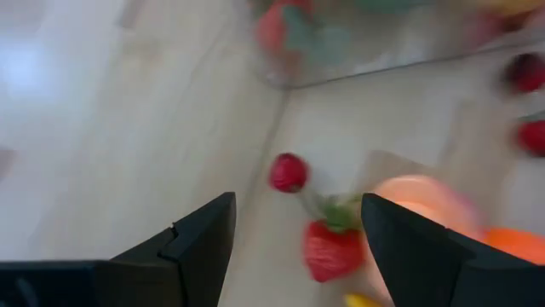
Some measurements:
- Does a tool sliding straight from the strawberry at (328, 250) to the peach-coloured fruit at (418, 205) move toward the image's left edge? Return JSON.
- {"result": "no"}
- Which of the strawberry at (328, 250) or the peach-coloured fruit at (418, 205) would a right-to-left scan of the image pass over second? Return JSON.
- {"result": "the strawberry"}
